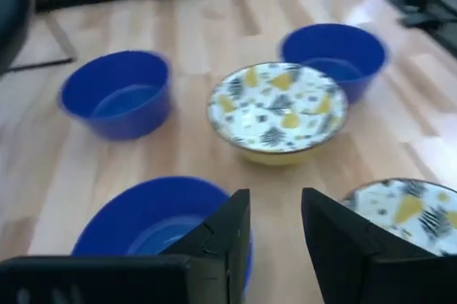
<question>Report the horizontal and vertical correction that brings the gripper in line with the patterned bowl @ (x=278, y=102).</question>
<answer>1.7 cm to the right; 0.7 cm up</answer>
<question>Is the blue bowl @ (x=114, y=96) less than 20 cm away from the gripper tips or not? True or false?</question>
<answer>false</answer>
<question>What forward distance along the approach axis separates the fingertips from the patterned bowl @ (x=278, y=102)?</question>
<answer>approximately 20.5 cm</answer>
